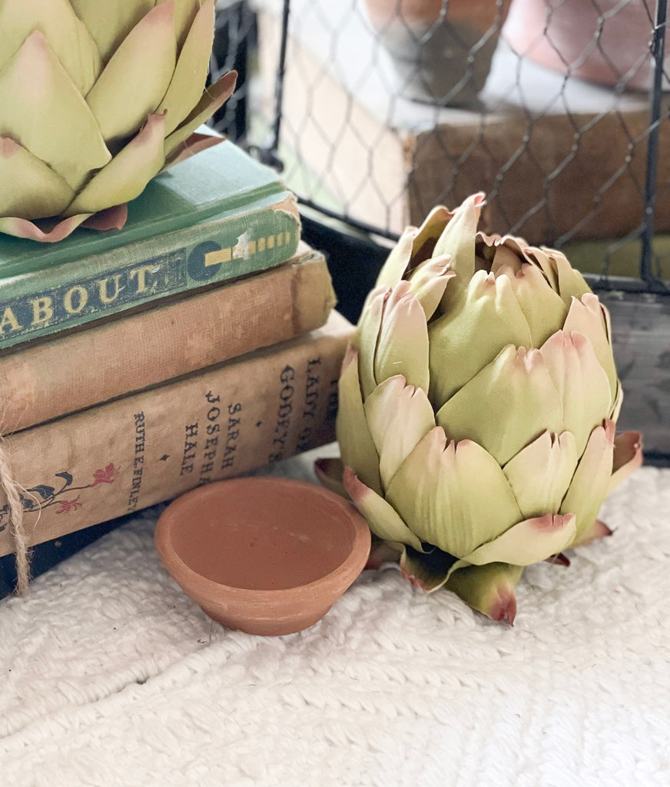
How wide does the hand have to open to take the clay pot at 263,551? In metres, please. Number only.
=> 0.064
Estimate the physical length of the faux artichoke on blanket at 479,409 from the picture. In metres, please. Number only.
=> 0.122
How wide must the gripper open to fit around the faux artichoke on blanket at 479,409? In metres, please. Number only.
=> 0.083
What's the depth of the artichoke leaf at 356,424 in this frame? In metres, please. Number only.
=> 0.439
